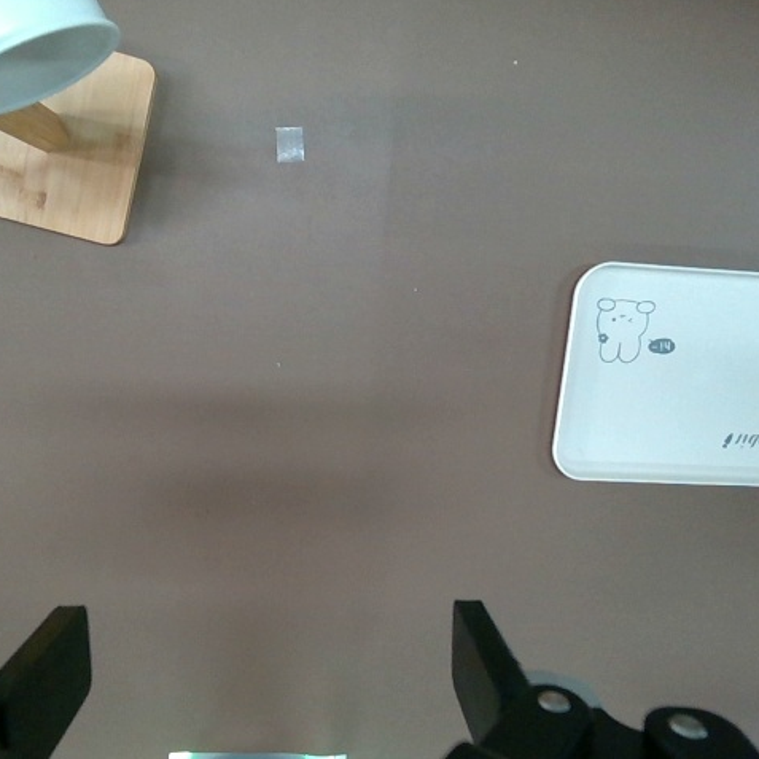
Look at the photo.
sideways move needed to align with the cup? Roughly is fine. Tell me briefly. My estimate is 5 in to the left.
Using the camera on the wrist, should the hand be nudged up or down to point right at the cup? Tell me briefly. Camera frame says up.
